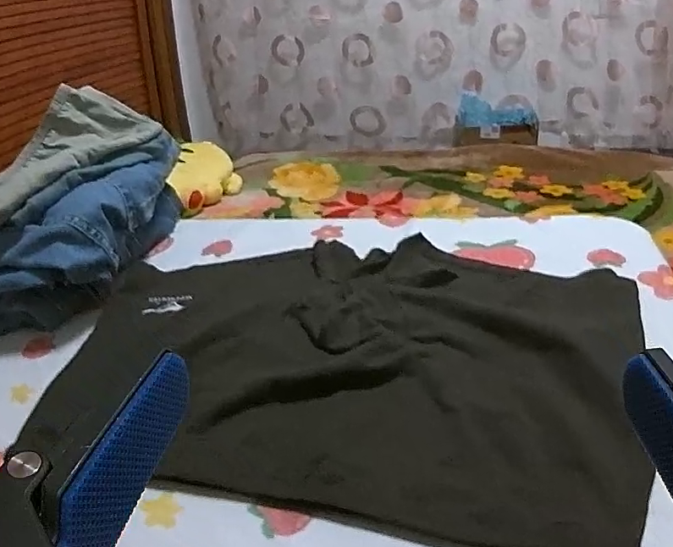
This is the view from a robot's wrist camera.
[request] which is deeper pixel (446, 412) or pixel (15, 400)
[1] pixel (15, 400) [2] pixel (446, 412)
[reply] [1]
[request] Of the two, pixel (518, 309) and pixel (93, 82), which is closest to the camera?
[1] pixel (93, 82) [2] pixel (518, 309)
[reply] [2]
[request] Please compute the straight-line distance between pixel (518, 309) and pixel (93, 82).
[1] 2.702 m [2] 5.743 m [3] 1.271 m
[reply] [3]
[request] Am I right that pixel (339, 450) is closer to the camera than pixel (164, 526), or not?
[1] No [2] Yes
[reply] [1]
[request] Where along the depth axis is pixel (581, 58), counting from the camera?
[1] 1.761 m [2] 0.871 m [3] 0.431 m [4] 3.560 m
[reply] [1]
